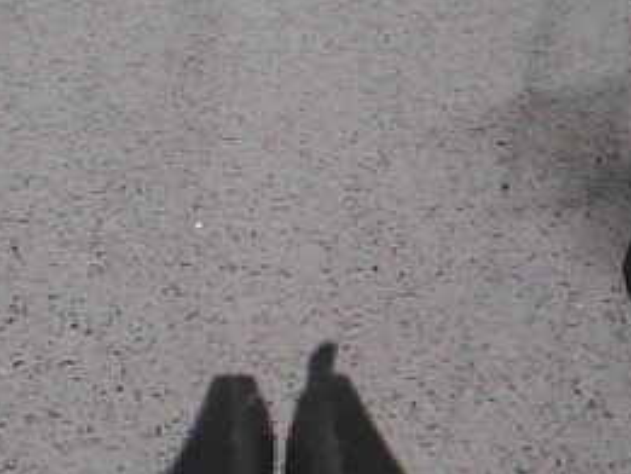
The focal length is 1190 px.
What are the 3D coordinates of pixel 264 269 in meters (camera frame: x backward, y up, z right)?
(-0.415, -0.011, -0.018)

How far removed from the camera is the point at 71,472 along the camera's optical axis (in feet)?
1.128

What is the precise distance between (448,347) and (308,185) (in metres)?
0.097

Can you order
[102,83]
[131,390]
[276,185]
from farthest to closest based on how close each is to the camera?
1. [102,83]
2. [276,185]
3. [131,390]

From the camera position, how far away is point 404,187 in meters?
0.457

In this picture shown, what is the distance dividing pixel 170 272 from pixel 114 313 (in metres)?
0.027

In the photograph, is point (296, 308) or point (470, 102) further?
point (470, 102)

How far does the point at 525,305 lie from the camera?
0.405 m

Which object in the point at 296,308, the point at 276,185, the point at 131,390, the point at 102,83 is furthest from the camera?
the point at 102,83

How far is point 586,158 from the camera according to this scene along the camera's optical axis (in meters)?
0.477

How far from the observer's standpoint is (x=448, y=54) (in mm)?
540

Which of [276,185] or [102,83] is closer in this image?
[276,185]

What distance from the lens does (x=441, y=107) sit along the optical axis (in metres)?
0.505

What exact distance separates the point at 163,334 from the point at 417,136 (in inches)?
5.98

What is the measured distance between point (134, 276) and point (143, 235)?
0.022 metres

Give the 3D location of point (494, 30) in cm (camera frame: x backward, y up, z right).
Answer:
(-55.9, 9.8, 8.5)

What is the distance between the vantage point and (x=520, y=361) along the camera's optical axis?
38.5 cm

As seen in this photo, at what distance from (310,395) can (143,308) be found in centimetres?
29.4

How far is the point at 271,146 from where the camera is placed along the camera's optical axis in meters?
0.475

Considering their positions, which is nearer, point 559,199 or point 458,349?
point 458,349

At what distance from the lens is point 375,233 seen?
0.433 meters

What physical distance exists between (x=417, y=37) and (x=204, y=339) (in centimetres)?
22.2

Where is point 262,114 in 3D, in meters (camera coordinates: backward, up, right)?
(-0.493, 0.051, -0.022)
